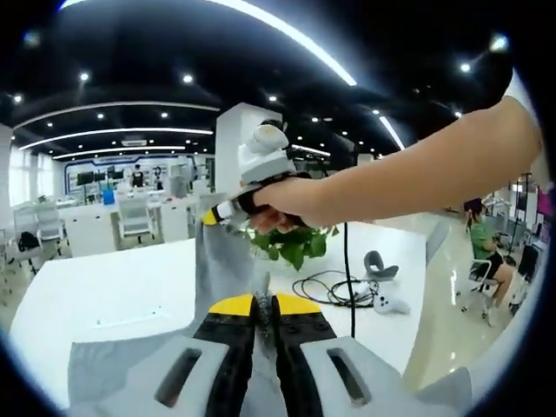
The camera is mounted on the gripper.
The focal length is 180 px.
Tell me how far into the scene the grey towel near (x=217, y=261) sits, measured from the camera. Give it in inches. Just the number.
11.9

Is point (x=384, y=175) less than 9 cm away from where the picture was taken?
nope

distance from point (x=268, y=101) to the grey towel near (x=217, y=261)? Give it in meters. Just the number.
3.880

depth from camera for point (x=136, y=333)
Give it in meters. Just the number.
0.305

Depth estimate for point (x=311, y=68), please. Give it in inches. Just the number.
86.9

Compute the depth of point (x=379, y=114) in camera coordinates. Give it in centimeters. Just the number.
320.5

